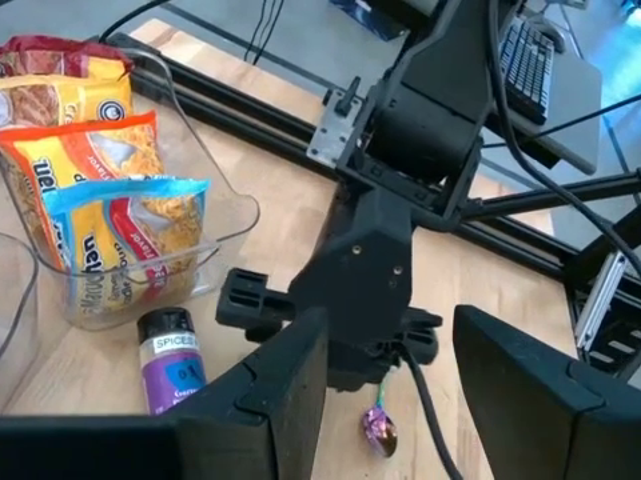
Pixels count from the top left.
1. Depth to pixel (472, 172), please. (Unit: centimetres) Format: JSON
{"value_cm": 27}
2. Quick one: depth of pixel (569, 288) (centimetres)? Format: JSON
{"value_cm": 64}
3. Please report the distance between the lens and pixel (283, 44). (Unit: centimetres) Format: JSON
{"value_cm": 247}
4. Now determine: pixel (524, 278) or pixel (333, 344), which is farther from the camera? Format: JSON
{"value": "pixel (524, 278)"}
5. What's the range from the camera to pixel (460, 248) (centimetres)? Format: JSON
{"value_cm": 61}
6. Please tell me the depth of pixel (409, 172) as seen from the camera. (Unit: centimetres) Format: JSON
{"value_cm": 27}
